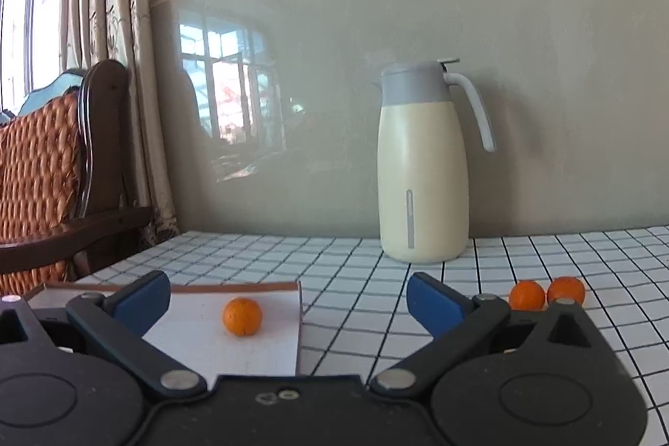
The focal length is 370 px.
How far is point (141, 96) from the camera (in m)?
0.765
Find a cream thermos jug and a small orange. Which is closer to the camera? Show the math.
Cream thermos jug: pixel (422, 168), depth ≈ 45.9 cm
Small orange: pixel (242, 314), depth ≈ 34.2 cm
Comparison: 34.2 < 45.9
Closer: small orange
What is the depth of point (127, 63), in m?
0.757
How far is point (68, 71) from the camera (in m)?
0.803
